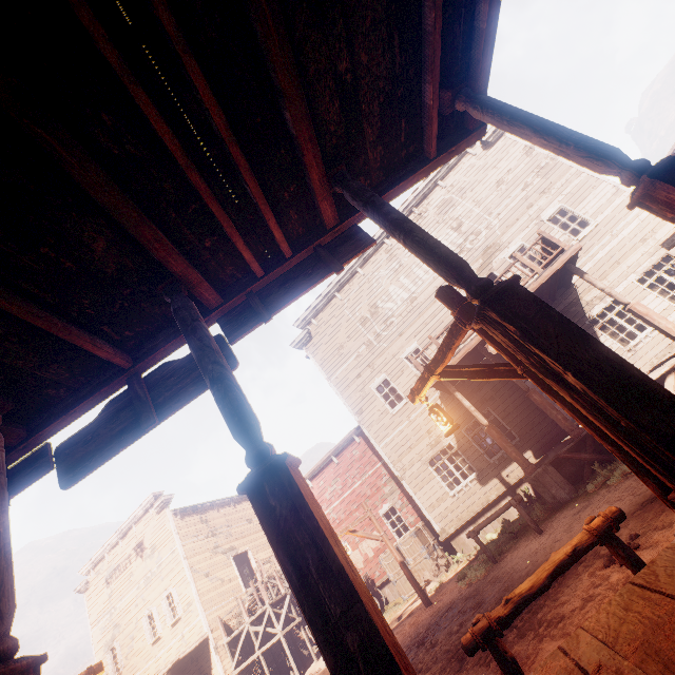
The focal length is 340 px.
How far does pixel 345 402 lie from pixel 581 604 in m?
12.2

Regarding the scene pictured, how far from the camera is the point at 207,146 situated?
2.73 m

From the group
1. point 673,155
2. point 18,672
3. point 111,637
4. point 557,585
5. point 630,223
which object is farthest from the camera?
point 111,637

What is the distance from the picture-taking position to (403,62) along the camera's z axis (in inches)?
125

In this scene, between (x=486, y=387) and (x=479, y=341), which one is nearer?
(x=479, y=341)

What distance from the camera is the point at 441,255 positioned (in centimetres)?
264

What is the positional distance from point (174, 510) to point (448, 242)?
75.5 feet

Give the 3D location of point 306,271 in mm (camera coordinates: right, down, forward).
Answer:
(-346, -734, 3756)

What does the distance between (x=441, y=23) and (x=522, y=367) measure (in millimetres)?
3099

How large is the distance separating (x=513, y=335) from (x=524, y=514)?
8577 millimetres

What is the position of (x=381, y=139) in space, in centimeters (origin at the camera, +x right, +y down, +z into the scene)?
(47, -213, 364)

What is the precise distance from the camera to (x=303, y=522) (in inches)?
76.2

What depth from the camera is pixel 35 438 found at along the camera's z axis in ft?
11.4

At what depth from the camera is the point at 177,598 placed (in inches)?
769

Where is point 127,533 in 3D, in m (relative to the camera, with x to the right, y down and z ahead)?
(-14.35, 13.34, 23.02)

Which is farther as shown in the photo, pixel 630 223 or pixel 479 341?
pixel 630 223

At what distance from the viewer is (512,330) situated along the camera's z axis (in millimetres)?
2217

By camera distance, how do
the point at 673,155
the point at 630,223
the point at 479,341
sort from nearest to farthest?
1. the point at 673,155
2. the point at 479,341
3. the point at 630,223

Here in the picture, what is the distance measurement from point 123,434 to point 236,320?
1.58m

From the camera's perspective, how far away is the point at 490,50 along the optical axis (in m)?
3.43

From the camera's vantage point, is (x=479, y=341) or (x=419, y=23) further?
(x=479, y=341)

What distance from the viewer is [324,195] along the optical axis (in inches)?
138

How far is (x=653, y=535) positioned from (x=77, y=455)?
7.09m
